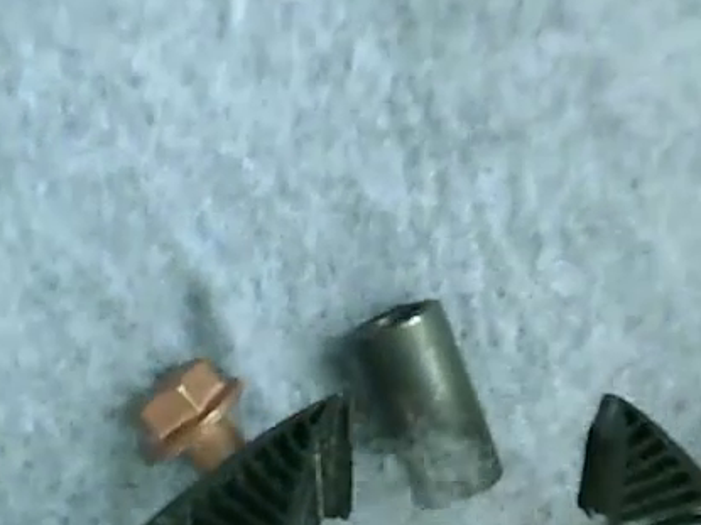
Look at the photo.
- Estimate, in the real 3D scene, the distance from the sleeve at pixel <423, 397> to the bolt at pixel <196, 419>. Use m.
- It's about 0.038 m.
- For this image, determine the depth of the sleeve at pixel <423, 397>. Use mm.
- Depth: 131 mm.
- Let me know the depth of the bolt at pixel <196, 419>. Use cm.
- 12.9 cm from the camera.
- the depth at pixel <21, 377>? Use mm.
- It's roughly 141 mm from the lens.
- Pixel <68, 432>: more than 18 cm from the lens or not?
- no
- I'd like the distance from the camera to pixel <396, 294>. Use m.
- 0.145 m.
